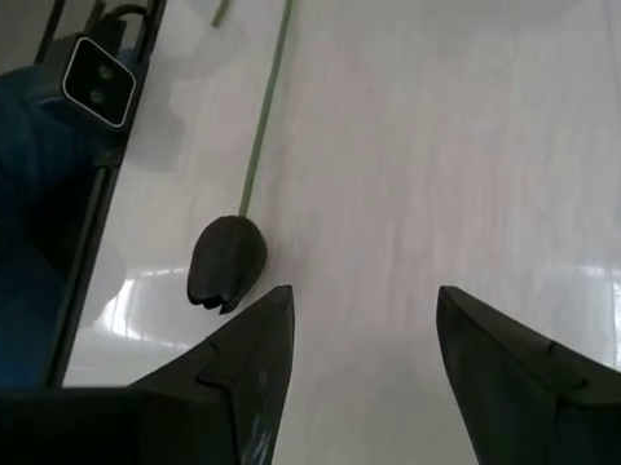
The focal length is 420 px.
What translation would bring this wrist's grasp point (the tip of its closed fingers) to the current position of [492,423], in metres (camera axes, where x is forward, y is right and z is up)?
(-0.033, 0.018, -0.016)

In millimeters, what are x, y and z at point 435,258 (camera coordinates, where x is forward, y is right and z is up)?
(191, 58, -12)

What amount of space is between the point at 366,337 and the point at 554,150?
0.122 metres

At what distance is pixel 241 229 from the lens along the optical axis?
0.667 feet

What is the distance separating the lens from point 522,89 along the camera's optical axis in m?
0.202

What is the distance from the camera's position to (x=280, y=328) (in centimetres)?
8.5

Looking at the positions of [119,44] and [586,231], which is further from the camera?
[119,44]

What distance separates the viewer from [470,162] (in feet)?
0.655

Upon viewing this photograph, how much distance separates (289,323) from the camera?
92 millimetres

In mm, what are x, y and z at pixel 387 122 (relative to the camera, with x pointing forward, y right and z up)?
(223, 41, 59)

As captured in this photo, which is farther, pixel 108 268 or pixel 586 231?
pixel 108 268

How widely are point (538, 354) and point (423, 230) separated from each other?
0.133 m

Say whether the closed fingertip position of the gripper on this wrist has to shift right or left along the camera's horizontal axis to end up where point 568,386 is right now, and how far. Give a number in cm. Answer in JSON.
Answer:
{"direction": "right", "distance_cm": 2.1}

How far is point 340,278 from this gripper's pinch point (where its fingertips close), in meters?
0.096

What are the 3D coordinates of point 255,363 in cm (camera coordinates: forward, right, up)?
(6.9, -0.9, -2.1)

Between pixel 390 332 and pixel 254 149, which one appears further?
pixel 254 149

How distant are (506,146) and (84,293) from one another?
251 mm

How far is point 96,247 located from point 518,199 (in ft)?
0.800

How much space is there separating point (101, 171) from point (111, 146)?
1.8 cm

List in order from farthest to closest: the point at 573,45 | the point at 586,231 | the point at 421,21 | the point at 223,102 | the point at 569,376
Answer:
the point at 223,102 > the point at 421,21 > the point at 573,45 > the point at 586,231 > the point at 569,376

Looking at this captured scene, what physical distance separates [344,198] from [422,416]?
0.109m

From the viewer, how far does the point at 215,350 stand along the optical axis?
7.0 cm

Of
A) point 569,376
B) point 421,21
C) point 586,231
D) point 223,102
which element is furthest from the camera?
point 223,102

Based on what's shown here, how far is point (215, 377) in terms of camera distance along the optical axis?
6.1 cm

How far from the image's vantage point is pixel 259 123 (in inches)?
10.02

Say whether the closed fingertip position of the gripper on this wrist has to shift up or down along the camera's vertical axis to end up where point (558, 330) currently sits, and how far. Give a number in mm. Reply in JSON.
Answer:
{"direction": "down", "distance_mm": 20}

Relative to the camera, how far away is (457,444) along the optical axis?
164 millimetres
